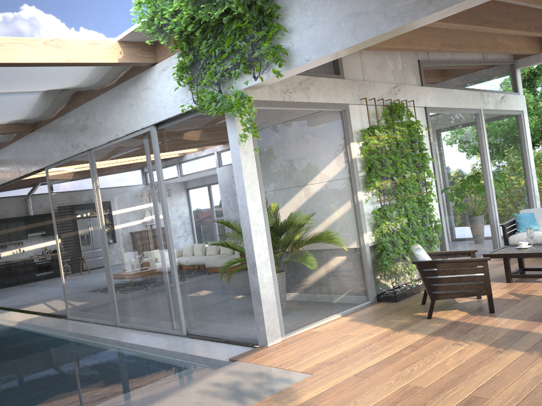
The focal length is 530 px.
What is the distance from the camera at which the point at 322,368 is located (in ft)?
15.2

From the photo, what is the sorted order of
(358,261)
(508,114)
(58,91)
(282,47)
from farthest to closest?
(508,114) > (58,91) > (358,261) > (282,47)

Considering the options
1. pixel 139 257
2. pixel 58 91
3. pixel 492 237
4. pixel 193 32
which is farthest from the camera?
pixel 492 237

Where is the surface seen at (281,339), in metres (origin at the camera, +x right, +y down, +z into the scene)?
(0.12, 1.49, 5.77)

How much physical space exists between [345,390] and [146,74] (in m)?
4.59

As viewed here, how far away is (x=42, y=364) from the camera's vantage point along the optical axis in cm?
661

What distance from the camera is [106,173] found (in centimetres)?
779

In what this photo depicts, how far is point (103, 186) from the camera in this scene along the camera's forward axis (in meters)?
7.92

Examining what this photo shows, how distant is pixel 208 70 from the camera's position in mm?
5667

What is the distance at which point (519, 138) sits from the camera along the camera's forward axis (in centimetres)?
1097

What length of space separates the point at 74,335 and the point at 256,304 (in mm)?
3875

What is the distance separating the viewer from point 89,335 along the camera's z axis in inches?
304

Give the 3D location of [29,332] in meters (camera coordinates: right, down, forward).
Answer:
(-4.12, 2.21, 9.00)

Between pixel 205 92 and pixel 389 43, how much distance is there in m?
2.67

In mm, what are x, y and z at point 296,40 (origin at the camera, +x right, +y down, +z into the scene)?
(230, -1488, 4875)

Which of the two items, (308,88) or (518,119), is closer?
(308,88)

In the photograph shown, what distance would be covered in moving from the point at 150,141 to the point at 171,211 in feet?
3.13

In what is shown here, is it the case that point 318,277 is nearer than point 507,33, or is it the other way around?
point 318,277

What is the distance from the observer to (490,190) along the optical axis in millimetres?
9696

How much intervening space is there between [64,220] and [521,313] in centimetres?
715

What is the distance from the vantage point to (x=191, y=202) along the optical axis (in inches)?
255

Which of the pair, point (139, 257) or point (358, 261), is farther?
point (139, 257)

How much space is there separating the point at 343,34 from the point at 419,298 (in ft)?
12.4
